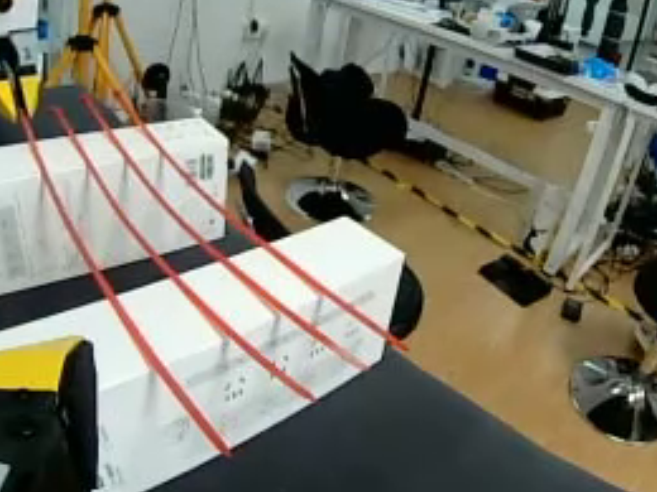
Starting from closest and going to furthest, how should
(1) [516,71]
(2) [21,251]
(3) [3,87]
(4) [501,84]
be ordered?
(2) [21,251], (3) [3,87], (1) [516,71], (4) [501,84]

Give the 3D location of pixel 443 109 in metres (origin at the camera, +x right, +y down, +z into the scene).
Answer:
(0.777, -0.915, 3.459)

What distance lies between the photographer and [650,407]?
132.3cm

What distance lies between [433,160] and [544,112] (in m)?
1.57

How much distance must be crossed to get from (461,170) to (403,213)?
0.61 m

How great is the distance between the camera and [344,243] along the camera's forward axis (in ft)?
1.22

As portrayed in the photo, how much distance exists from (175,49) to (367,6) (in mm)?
1133

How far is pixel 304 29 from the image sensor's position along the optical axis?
3.18 meters

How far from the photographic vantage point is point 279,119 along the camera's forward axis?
2819mm

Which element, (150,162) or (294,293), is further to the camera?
(150,162)

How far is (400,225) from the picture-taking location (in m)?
2.10

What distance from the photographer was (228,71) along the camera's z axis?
295.7 cm

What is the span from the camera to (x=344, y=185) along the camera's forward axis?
222.0 centimetres

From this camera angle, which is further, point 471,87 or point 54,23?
point 471,87

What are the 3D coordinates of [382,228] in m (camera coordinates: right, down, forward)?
(0.211, -0.068, 2.075)

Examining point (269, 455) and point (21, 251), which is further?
point (21, 251)

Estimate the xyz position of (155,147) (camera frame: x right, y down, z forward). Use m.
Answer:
(-0.155, -0.081, 0.451)

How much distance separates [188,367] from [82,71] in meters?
1.91

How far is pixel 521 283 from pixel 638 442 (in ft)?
2.50

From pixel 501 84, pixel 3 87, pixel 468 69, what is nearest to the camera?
pixel 3 87

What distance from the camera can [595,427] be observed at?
129.3 centimetres

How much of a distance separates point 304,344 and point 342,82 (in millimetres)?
1724

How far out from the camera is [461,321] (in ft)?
5.48
